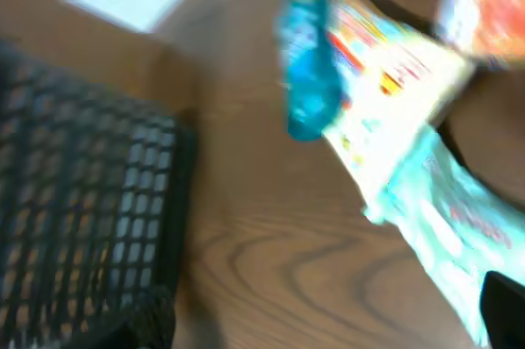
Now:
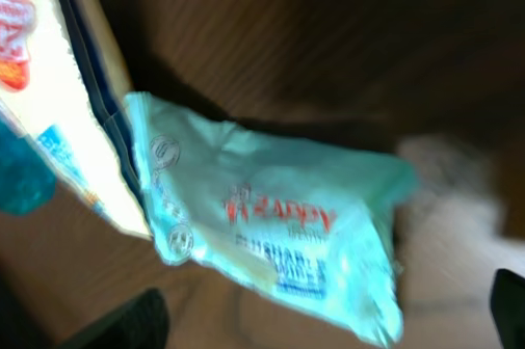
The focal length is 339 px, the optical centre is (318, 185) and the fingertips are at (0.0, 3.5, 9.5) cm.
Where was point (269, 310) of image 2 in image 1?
[415, 283]
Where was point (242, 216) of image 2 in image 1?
[457, 216]
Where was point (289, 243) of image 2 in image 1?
[479, 242]
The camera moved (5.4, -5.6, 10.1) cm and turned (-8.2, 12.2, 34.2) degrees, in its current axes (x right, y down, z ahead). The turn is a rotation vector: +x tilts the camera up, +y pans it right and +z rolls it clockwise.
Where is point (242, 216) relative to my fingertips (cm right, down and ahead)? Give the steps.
In image 1: (457, 216)
Lens distortion: small
With the camera's turn undone = (457, 216) rotated by (8.2, -12.2, -34.2) degrees = (363, 110)
Disparity in x = 363 − 242 = 121 px
Pixels from centre = 363 − 318 = 45 px
Depth = (focal length × move right − pixels from centre × move ahead) ÷ disparity = (339 × 5.4 − 45 × 10.1) ÷ 121 = (1830.6 − 454.5) ÷ 121 = 1376.1 ÷ 121 = 11.4 cm
Right of the camera = (x − centre x) × depth ÷ focal length = (242 − 318) × 11.4 ÷ 339 = -2.6 cm
Down from the camera = (y − centre y) × depth ÷ focal length = (216 − 185) × 11.4 ÷ 339 = 1.0 cm
From the fingertips = (right, down, depth) − fingertips = (-2.6, 1.0, 11.4) − (0.0, 3.5, 9.5) = (-2.6, -2.5, 1.9) cm
Would the fingertips close on that exact spot? no
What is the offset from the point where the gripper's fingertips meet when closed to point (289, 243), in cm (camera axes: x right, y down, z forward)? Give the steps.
In image 1: (479, 242)
Lens distortion: small
With the camera's turn undone = (479, 242) rotated by (8.2, -12.2, -34.2) degrees = (392, 120)
Disparity in y = 120 − 243 = -123 px
Pixels from centre = 120 − 185 = -65 px
Depth = (focal length × move down − pixels from centre × move ahead) ÷ disparity = (339 × (-5.6) − (-65) × 10.1) ÷ (-123) = (-1898.4 − (-656.5)) ÷ (-123) = -1241.9 ÷ (-123) = 10.1 cm
Right of the camera = (x − centre x) × depth ÷ focal length = (289 − 318) × 10.1 ÷ 339 = -0.9 cm
Down from the camera = (y − centre y) × depth ÷ focal length = (243 − 185) × 10.1 ÷ 339 = 1.7 cm
From the fingertips = (right, down, depth) − fingertips = (-0.9, 1.7, 10.1) − (0.0, 3.5, 9.5) = (-0.9, -1.8, 0.6) cm
Would the fingertips close on that exact spot? maybe
